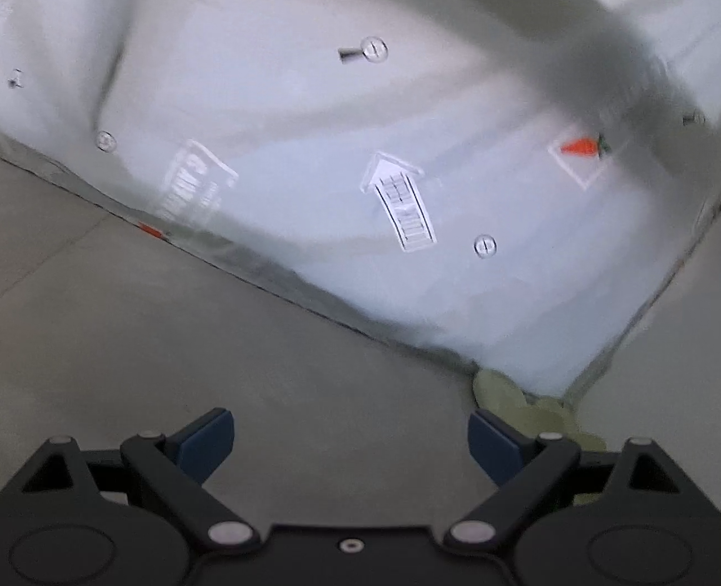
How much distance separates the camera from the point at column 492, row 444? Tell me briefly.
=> About 11.7 cm from the camera.
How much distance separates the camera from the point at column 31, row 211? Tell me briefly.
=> About 39.0 cm from the camera.
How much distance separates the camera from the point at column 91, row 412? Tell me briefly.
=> About 25.7 cm from the camera.
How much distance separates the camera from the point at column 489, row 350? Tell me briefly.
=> About 60.5 cm from the camera.
